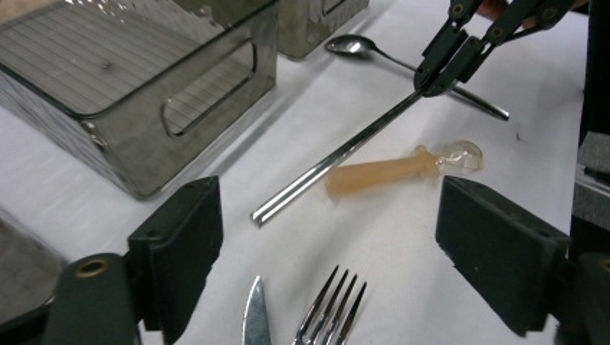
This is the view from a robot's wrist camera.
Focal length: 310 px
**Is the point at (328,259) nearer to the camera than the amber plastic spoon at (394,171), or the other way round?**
the point at (328,259)

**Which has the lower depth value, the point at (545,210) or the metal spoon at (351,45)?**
the point at (545,210)

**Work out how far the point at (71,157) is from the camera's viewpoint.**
about 21.5 cm

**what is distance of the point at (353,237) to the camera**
about 19.6 cm

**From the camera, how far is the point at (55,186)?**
about 20.1 cm

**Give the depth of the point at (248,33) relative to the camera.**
about 20.0 cm

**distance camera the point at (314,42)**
about 29.6 cm

